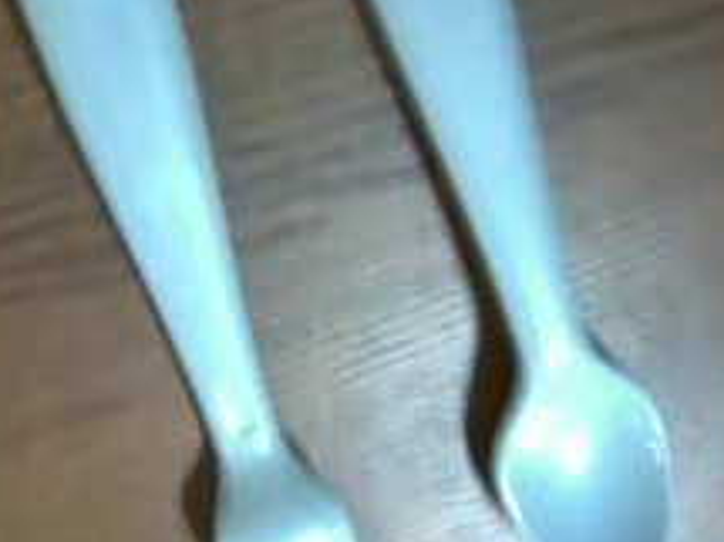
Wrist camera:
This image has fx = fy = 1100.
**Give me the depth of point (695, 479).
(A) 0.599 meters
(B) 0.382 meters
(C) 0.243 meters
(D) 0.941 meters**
C

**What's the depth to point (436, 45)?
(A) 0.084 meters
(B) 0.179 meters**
B

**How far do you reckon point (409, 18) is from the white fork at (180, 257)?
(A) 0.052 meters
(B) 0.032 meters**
A

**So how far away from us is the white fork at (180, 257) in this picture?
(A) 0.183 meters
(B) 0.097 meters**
A

